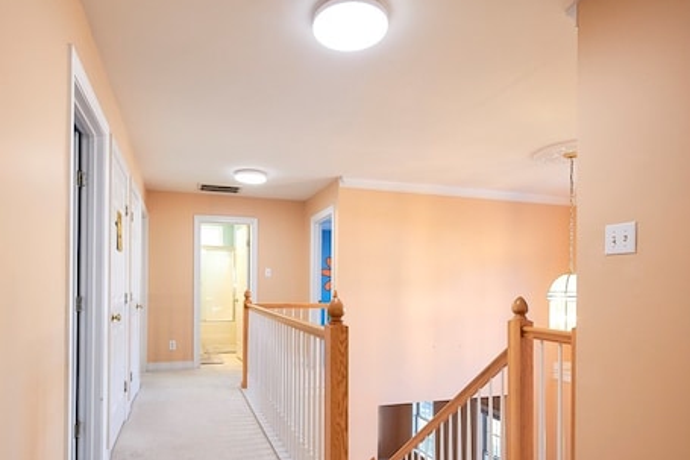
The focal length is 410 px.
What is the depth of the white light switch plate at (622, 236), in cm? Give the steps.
Edges: (620, 222), (620, 255)
True size ≈ 12.1 cm
Size in pixels = 255 - 222 = 33 px
Depth = focal length · true size / size in pixels = 410 · 12.1 / 33 = 150.3 cm
